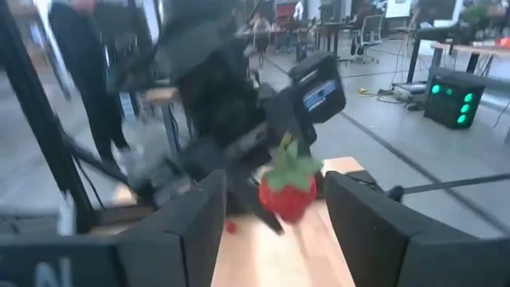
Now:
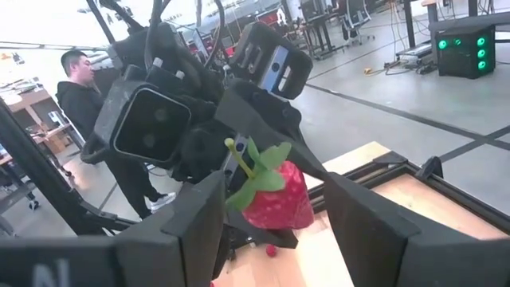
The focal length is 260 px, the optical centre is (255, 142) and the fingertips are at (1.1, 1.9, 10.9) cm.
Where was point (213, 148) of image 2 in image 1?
[239, 123]
